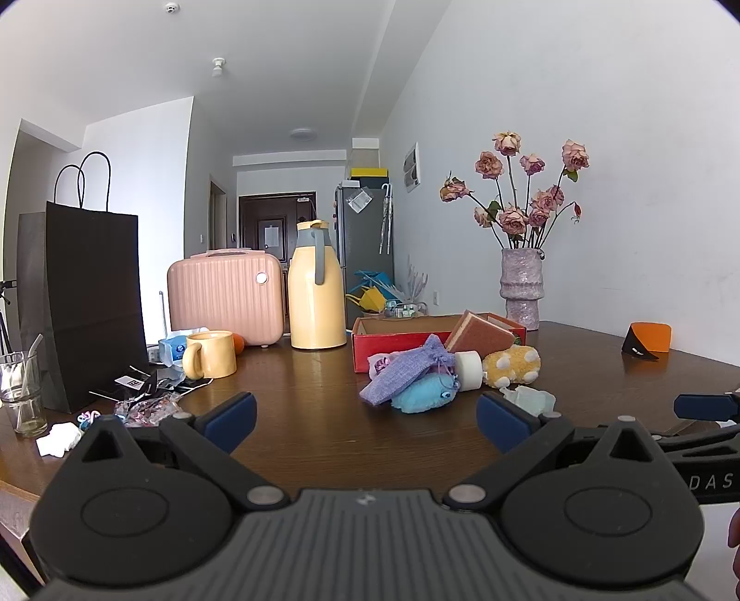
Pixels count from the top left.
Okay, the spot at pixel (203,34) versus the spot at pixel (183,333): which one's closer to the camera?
The spot at pixel (183,333).
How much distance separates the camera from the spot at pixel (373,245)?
3.50 metres.
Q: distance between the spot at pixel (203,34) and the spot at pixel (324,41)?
0.93 metres.
